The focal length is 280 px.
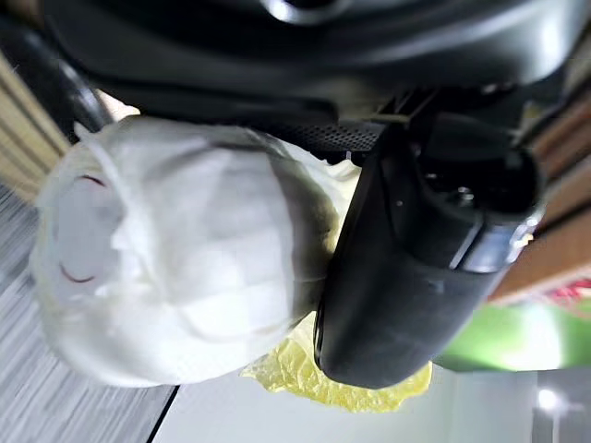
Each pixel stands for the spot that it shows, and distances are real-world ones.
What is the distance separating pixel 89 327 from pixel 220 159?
48 millimetres

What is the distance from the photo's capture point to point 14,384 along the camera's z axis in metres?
0.793

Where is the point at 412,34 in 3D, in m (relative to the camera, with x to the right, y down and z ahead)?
(0.016, -0.032, 0.045)

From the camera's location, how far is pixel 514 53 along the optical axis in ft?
0.133

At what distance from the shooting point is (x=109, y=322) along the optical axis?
6.2 cm

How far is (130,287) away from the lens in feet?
0.198

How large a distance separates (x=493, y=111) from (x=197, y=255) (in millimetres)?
63

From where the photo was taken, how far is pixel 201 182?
0.061 m

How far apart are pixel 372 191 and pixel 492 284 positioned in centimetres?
2.9

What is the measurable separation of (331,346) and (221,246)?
3.8 centimetres

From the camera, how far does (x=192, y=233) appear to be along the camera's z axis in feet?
0.197

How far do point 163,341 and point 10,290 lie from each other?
116.9 cm

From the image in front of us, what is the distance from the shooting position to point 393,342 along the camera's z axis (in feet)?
0.205

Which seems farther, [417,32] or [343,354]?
[343,354]

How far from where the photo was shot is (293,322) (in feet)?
0.243

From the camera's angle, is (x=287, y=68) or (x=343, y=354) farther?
(x=343, y=354)

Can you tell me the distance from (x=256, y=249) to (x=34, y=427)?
1.248m

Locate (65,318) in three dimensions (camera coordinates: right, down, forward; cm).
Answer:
(-5.6, 1.9, 6.3)

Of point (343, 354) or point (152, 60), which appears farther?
point (343, 354)

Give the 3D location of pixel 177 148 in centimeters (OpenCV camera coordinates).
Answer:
(-2.9, -1.9, 6.1)

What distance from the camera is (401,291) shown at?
0.054m
